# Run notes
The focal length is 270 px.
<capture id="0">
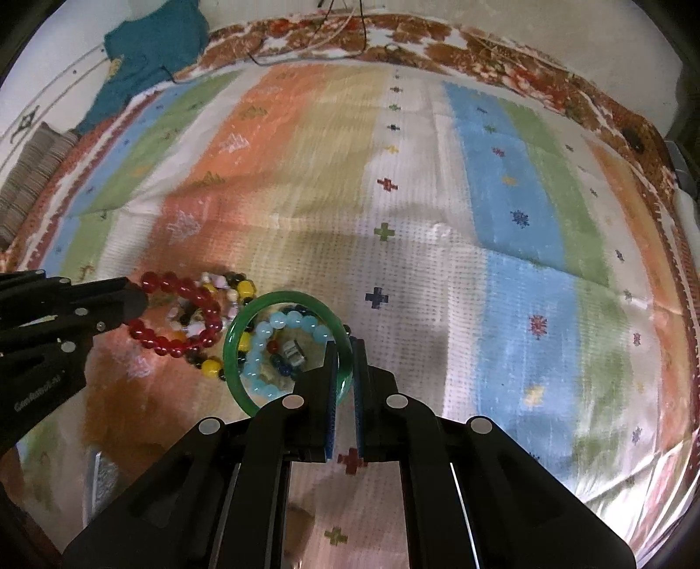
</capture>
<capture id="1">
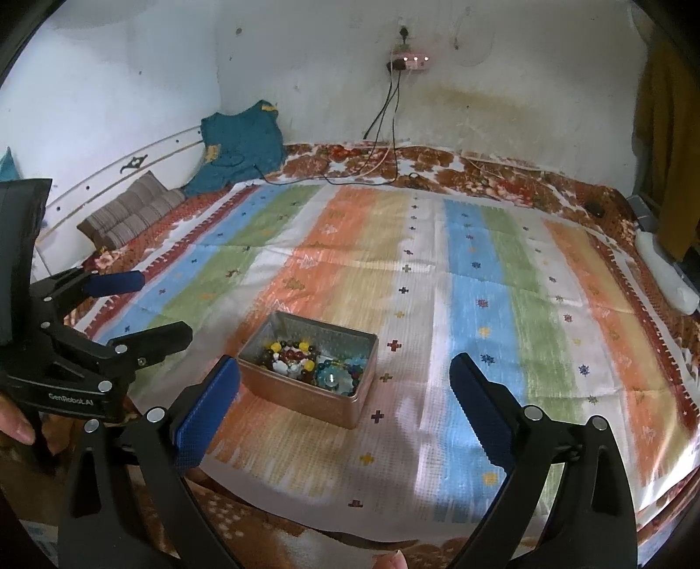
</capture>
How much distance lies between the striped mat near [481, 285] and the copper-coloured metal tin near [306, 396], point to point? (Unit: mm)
My estimate is 363 mm.
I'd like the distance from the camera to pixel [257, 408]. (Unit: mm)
About 287 mm from the camera.
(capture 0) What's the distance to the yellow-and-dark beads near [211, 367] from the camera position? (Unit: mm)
169 mm.
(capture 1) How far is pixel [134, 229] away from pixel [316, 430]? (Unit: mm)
~829 mm
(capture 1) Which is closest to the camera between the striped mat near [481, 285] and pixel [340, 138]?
That would be the striped mat near [481, 285].
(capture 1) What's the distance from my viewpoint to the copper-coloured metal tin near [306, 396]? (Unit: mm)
256 mm, roughly.
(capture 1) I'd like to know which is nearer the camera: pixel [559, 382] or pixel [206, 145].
That would be pixel [559, 382].
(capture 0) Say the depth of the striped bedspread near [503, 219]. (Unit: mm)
It's 228 mm away.
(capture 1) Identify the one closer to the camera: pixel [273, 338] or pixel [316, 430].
pixel [316, 430]
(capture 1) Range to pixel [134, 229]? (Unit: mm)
649 mm, roughly.
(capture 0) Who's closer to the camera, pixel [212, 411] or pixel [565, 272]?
Pixel [212, 411].
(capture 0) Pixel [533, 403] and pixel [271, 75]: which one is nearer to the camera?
Pixel [533, 403] is closer.
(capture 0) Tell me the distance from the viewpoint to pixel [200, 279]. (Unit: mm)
About 202 mm.
